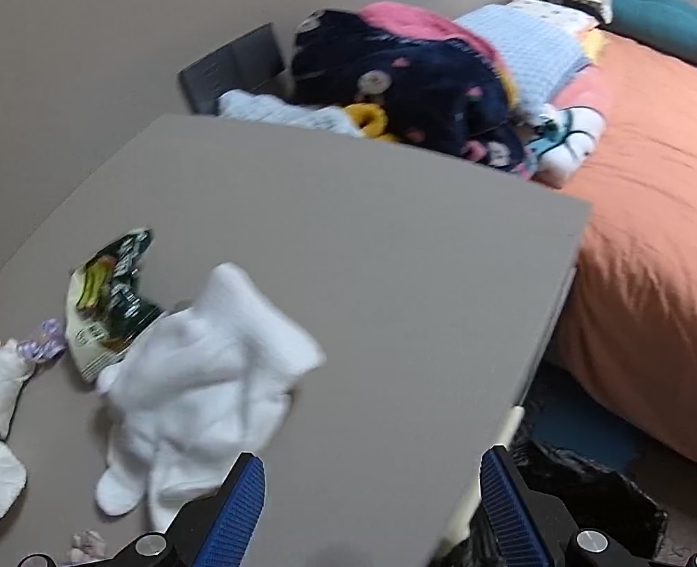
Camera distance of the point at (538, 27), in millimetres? Roughly 788 millimetres.
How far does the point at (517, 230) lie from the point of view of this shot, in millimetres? Roughly 258 millimetres.
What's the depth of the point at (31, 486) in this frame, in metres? Roughly 0.200 metres.
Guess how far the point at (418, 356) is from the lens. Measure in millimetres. Roughly 214 millimetres.
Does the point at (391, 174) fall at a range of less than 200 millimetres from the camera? No.
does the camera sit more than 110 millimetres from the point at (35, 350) Yes.
